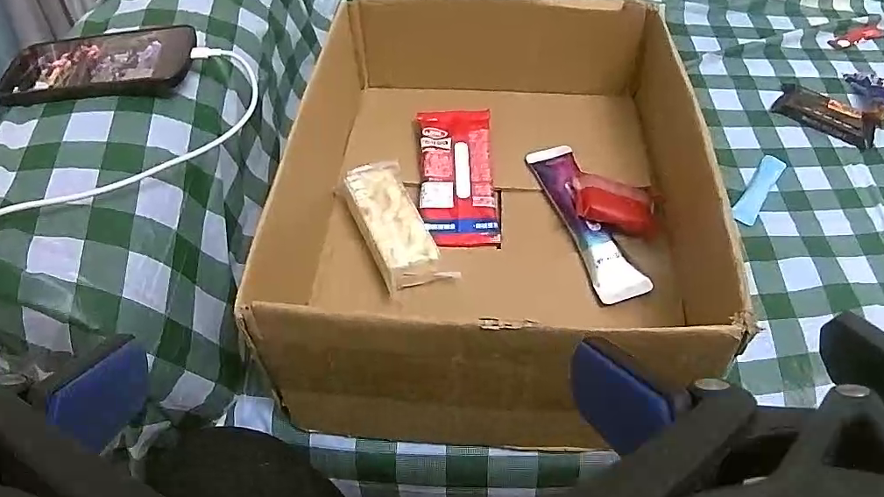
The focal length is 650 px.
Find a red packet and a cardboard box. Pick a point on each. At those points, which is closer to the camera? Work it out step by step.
Red packet: at (457, 204), depth ≈ 49.2 cm
Cardboard box: at (467, 358), depth ≈ 32.7 cm
Comparison: 32.7 < 49.2
Closer to the camera: cardboard box
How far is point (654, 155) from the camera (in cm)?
49.5
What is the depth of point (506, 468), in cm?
38.5
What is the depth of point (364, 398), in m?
0.371
